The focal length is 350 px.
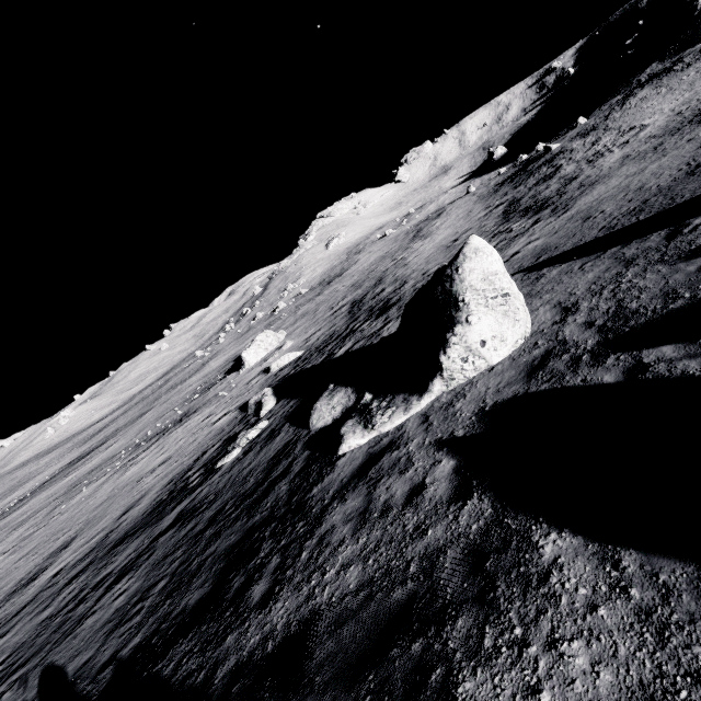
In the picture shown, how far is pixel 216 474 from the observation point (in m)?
15.1

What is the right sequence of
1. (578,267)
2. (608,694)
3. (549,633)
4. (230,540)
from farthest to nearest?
(578,267) > (230,540) > (549,633) > (608,694)

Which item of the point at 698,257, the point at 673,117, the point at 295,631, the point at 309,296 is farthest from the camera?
the point at 309,296

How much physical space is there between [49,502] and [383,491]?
3852cm

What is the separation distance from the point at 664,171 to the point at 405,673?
65.2 feet

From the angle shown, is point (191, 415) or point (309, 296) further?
point (309, 296)

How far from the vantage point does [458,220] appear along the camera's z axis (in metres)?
44.3

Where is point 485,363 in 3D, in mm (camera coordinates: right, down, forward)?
(3329, 310, 8625)

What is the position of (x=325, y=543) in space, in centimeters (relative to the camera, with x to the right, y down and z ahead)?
(-47, 369, 669)

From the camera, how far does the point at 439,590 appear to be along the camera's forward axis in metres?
4.36

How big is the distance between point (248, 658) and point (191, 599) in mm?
3475

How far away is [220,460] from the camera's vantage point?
52.9ft

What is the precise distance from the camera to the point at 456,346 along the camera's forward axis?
8711 mm

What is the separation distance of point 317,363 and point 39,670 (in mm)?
16316

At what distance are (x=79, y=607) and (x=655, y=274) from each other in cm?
1936

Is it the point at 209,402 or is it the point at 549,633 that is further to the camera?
the point at 209,402

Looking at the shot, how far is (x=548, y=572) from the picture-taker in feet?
12.4

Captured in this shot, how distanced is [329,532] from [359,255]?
74.5 meters

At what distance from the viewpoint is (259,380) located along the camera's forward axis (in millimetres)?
28875

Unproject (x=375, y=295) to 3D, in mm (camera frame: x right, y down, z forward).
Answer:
(2301, -5163, 32719)

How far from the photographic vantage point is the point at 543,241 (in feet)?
52.3

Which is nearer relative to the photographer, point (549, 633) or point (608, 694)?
point (608, 694)

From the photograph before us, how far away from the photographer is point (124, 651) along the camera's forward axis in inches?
314
